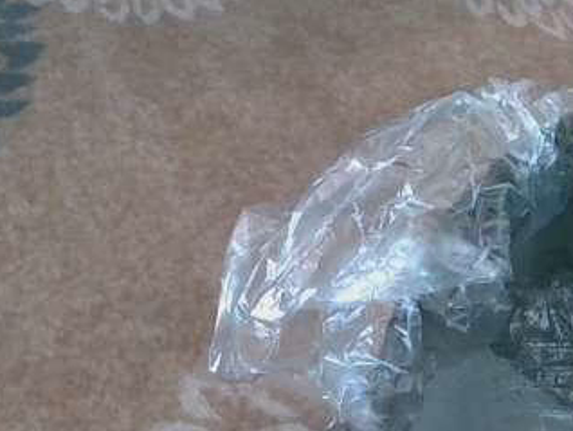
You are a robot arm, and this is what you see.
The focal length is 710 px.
[request] what is distance of the spot at pixel 197,18 to the camera
A rough figure will do. Tell me briefly.
[reply] 71 centimetres.
[request] Is the spot at pixel 447,15 farther from the camera than the spot at pixel 109,170?
[reply] yes
[request] i need the depth for the spot at pixel 240,76
A rough figure will do. Tell me briefly.
[reply] Approximately 67 centimetres.
[request] Is the spot at pixel 114,35 less than 120 centimetres out from the lens?
[reply] yes
[request] Range to the spot at pixel 22,80? A rough figure will do. Tell me briefly.
[reply] The spot at pixel 22,80 sits about 61 centimetres away.
[request] How far does the camera sit from the spot at pixel 63,294? A rough figure will do. Tell me briefly.
[reply] I'd say 50 centimetres.
